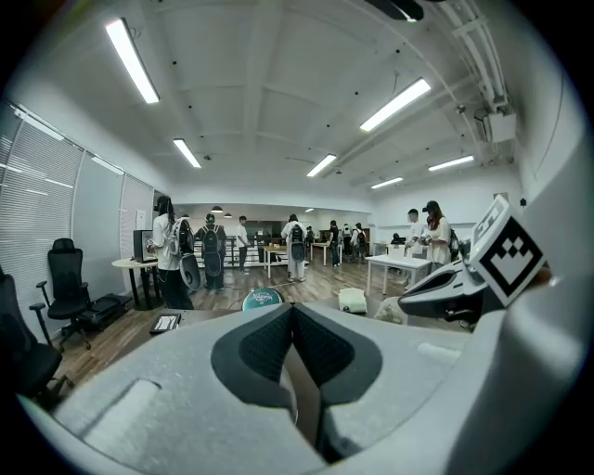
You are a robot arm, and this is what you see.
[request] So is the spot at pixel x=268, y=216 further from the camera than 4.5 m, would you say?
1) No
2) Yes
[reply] 2
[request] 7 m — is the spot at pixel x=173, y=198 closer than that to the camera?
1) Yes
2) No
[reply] 1
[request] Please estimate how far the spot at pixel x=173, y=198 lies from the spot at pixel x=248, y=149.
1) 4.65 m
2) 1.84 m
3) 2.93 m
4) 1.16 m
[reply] 3
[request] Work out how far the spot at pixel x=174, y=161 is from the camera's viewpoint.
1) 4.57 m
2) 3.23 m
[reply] 2
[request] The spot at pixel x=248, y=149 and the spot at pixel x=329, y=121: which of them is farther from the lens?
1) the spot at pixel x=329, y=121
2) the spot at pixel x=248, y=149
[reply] 2
